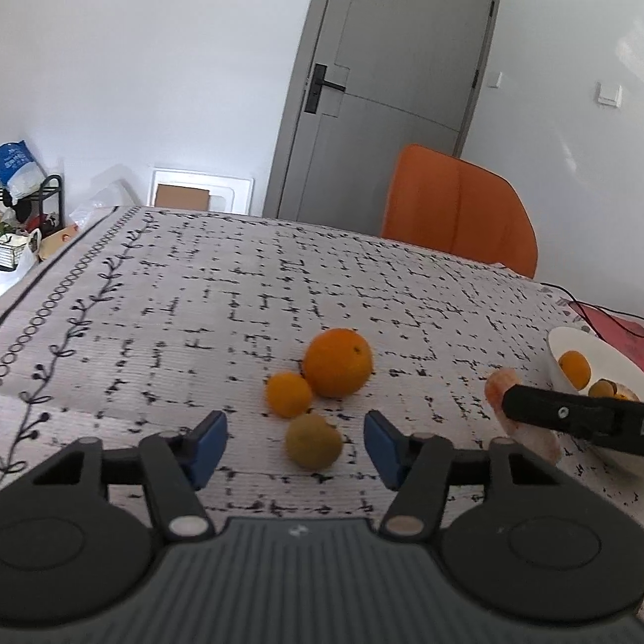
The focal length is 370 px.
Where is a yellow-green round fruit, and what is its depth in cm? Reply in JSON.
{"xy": [312, 441], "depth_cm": 16.6}
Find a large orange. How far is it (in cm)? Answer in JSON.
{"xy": [337, 363], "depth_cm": 20.2}
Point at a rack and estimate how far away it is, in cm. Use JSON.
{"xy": [59, 192], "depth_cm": 139.2}
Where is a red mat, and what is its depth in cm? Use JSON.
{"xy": [614, 322], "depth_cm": 55.6}
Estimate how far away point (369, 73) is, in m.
1.316
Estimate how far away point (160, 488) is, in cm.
7.0
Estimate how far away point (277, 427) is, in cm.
19.1
